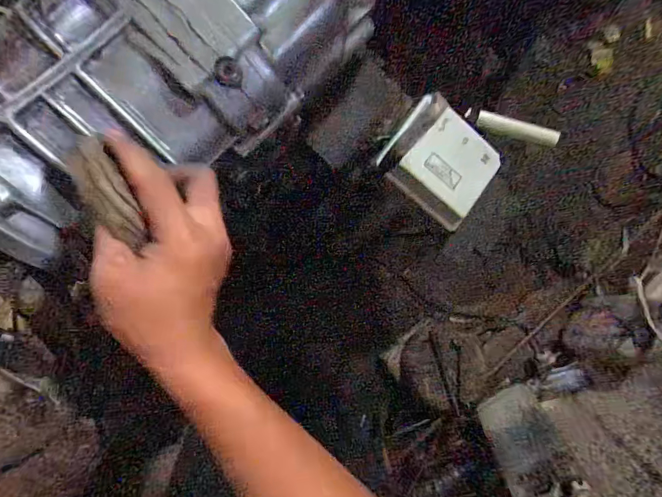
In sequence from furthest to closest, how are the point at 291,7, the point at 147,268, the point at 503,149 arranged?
1. the point at 503,149
2. the point at 291,7
3. the point at 147,268

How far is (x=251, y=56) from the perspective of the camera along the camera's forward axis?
0.30m

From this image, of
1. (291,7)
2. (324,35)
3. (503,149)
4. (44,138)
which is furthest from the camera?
(503,149)

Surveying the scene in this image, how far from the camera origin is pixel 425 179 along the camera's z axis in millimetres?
424

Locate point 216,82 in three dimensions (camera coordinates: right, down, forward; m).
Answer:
(-0.086, -0.124, 0.291)

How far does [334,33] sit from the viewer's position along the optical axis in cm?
35.9

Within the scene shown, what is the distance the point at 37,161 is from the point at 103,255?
0.340ft

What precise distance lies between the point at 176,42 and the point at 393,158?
237 mm

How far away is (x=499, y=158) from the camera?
440mm

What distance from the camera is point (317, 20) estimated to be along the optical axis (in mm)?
328

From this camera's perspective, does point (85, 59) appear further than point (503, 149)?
No

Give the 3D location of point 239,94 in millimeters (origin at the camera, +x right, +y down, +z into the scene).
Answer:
(-70, -118, 300)

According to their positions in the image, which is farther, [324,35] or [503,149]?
[503,149]

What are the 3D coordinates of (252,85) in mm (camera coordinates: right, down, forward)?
(-61, -126, 303)

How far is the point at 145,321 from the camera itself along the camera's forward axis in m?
0.24

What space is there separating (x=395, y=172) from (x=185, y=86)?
0.23 meters

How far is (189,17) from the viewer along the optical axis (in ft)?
0.91

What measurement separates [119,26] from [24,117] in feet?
0.30

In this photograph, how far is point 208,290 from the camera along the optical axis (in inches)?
10.23

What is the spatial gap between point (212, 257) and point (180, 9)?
17.8 centimetres

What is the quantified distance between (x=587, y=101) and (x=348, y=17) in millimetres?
243

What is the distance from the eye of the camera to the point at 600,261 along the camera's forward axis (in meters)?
0.29

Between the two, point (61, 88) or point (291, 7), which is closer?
point (61, 88)
